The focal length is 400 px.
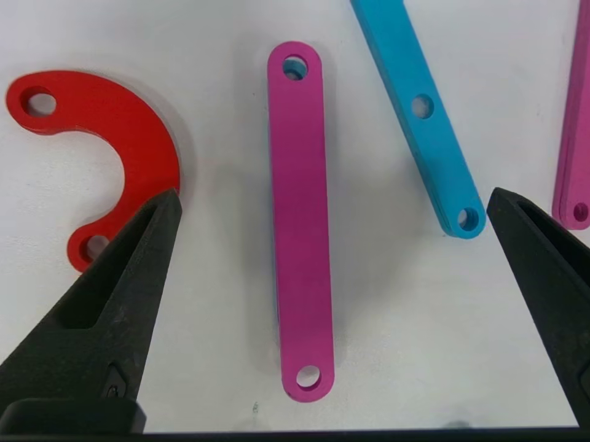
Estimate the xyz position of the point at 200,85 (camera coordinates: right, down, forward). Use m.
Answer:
(-0.035, -0.050, 0.145)

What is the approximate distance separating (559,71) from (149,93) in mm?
181

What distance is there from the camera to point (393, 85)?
15.5 centimetres

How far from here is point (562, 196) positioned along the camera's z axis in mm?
178

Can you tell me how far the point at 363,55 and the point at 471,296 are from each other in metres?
0.113

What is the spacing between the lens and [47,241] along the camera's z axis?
13.6 centimetres

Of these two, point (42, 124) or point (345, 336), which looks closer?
point (42, 124)

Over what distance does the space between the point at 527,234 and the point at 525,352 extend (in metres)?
0.110

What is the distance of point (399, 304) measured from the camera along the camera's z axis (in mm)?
165

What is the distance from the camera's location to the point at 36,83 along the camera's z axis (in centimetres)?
12.8

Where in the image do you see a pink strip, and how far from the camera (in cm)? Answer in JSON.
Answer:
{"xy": [301, 221], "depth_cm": 14.3}

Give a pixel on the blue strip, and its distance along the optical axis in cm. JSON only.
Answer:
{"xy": [421, 116], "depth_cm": 16.1}

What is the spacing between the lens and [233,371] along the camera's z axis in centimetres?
15.1

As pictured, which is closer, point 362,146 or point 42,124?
point 42,124

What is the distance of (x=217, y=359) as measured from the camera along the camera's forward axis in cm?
15.0

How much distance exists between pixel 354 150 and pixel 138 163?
3.19 inches

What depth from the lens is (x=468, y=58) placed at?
0.169 m

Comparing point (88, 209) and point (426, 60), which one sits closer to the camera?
point (88, 209)

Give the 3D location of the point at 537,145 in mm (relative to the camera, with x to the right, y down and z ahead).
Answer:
(112, -35, 178)
